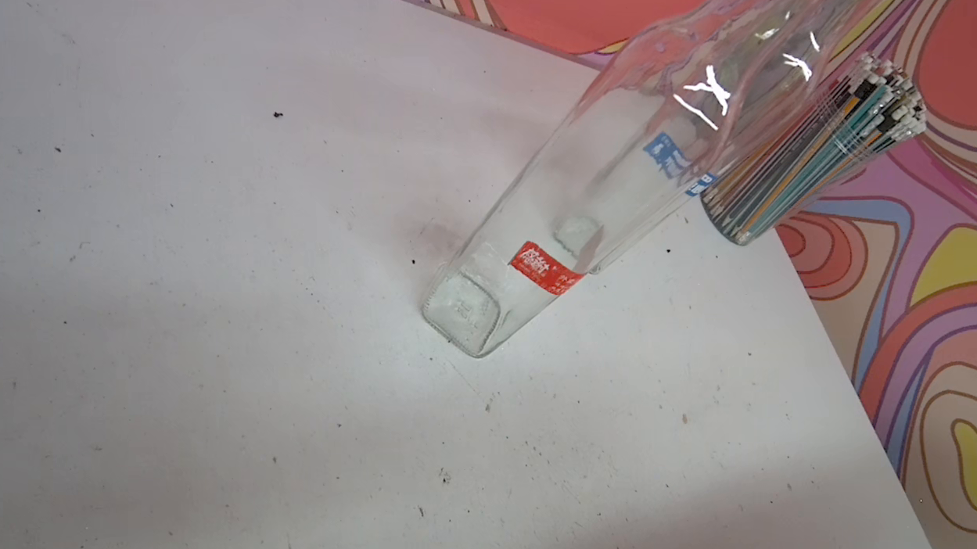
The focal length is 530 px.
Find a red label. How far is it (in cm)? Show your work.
Position in the image: (533, 262)
Opposite edges: (518, 252), (570, 287)
Size in pixels = sqrt((570 - 518)^2 + (287 - 252)^2) = 63 px
Physical size ≈ 3.2 cm
Distance from the camera = focal length * physical size / size in pixels = 530 * 3.2 / 63 = 26.9 cm
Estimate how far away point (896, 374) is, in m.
0.627
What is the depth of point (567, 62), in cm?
56.7
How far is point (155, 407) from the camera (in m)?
0.238
